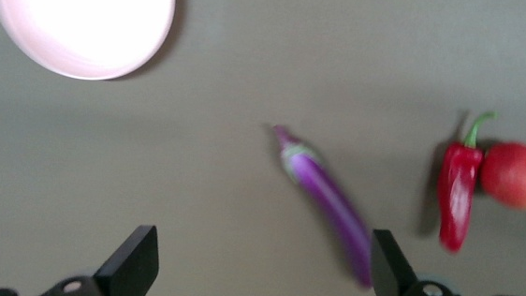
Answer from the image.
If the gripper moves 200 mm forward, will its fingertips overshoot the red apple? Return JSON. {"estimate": false}
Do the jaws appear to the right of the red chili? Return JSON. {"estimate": false}
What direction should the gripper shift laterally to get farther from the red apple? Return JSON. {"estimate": "left"}
